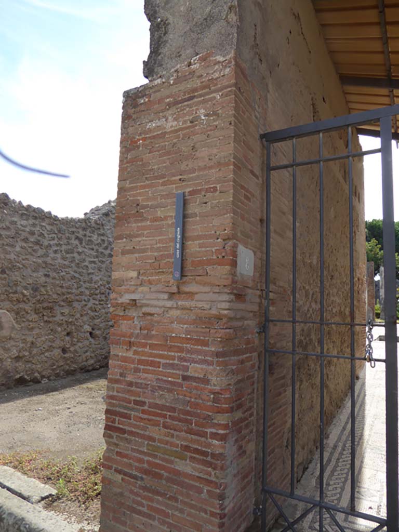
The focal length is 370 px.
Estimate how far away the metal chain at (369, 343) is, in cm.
260.6
